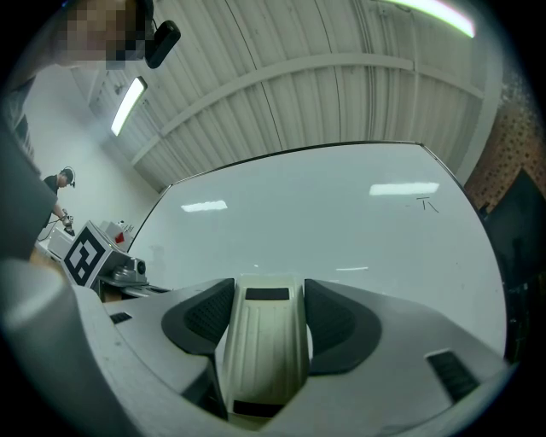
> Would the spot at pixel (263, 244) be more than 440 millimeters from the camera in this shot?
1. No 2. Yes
1
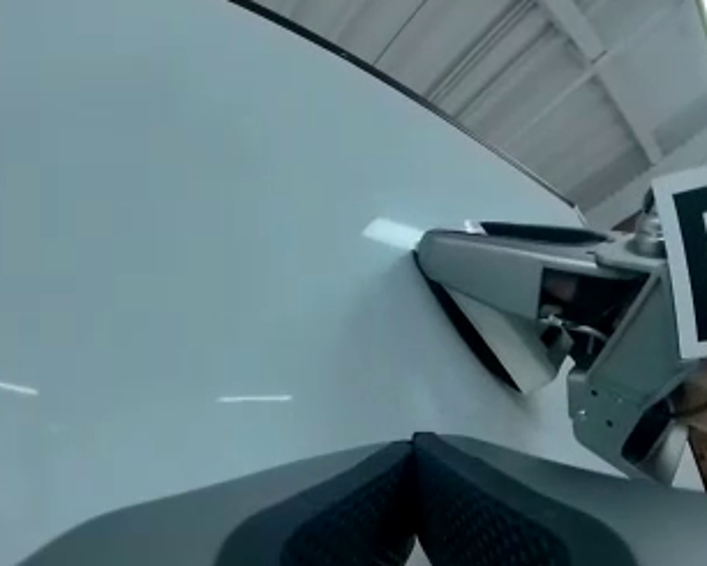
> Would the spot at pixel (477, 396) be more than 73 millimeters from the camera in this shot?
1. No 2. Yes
2
